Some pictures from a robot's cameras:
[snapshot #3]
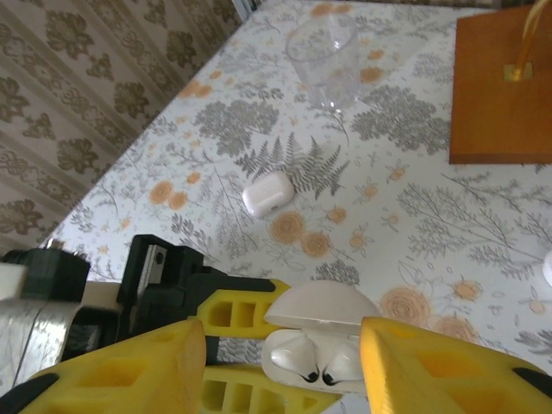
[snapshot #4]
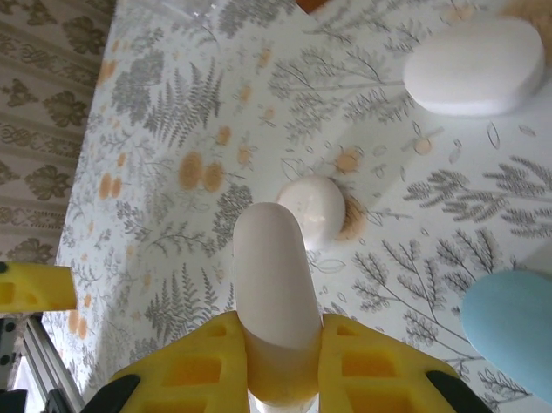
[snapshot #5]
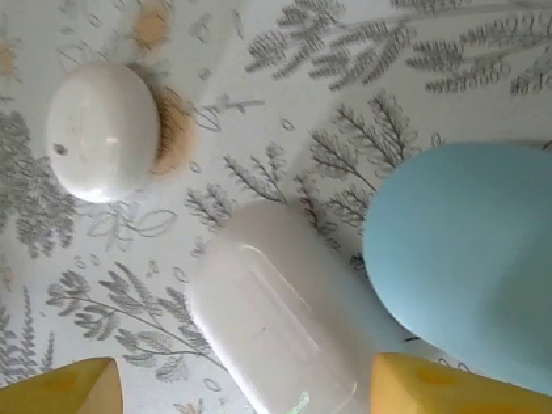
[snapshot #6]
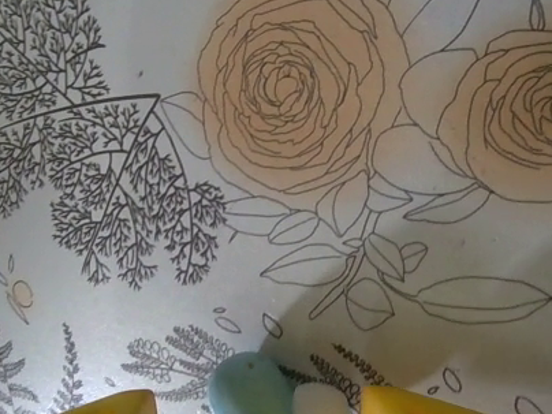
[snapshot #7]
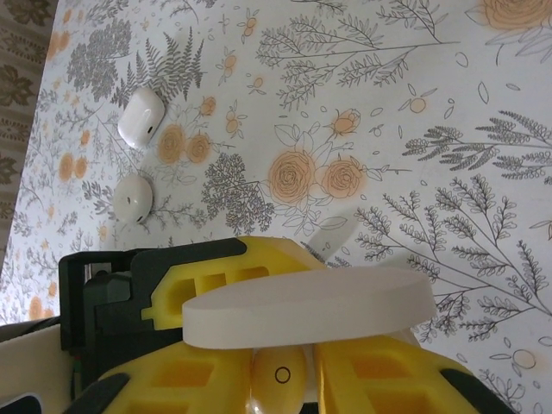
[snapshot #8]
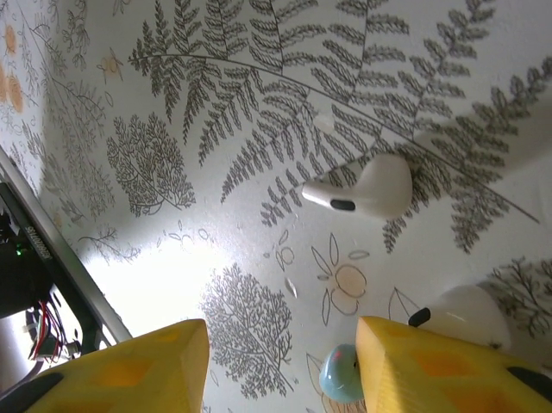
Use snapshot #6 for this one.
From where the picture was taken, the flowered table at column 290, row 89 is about 9.7 cm away.
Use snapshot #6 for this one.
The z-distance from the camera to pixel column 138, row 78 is 11.1 cm.
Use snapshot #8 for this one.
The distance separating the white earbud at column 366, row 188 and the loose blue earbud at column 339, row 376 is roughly 6.2 cm.
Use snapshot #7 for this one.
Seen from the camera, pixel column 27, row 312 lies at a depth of 47.0 cm.
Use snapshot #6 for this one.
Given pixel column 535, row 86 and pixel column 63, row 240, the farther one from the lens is pixel column 63, row 240.
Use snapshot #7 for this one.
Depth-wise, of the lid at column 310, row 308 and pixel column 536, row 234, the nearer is the lid at column 310, row 308.
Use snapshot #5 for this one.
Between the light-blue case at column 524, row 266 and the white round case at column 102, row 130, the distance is 12.5 cm.
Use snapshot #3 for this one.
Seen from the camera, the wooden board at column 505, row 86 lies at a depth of 34.5 cm.
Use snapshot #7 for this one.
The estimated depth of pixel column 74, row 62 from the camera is 47.4 cm.
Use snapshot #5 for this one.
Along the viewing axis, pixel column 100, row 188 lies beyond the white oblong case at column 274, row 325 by 4.3 cm.
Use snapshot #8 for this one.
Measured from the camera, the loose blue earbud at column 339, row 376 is 10.5 cm away.
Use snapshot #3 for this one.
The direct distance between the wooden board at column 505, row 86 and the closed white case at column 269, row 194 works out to 27.3 cm.
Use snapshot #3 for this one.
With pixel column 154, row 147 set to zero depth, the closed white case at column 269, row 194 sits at -16.5 cm.
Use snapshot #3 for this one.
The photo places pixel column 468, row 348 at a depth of 7.0 cm.
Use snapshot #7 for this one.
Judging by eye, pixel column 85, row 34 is 46.3 cm from the camera.
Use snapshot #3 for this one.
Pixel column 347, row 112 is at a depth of 43.1 cm.
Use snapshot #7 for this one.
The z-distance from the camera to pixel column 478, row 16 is 19.3 cm.
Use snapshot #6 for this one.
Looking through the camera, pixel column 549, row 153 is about 8.2 cm away.
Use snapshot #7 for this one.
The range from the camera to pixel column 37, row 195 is 49.4 cm.
